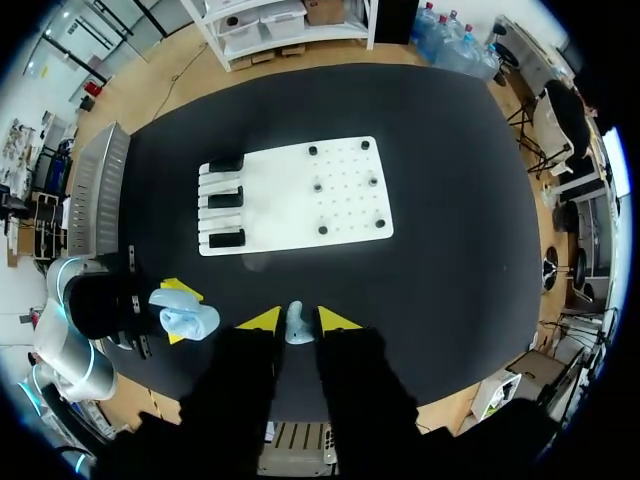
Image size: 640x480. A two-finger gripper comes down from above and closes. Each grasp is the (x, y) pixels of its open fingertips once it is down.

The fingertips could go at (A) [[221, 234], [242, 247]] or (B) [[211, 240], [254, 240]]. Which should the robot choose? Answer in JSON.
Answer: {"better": "B", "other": "too_narrow"}

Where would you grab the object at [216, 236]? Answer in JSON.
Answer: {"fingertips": [[231, 227], [232, 254]]}

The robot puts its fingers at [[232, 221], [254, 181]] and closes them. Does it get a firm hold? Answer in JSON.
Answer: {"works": true}

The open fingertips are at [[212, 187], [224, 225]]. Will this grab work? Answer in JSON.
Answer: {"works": true}

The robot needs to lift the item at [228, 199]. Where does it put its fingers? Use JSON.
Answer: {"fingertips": [[231, 190], [232, 215]]}

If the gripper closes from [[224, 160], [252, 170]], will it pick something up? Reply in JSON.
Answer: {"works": false, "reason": "finger_hits_object"}

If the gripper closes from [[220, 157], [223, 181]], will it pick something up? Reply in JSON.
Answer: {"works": true}

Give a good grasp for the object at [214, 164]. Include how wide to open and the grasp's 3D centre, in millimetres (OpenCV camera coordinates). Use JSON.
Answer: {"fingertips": [[230, 179], [232, 154]], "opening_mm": 44, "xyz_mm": [-121, -107, 308]}

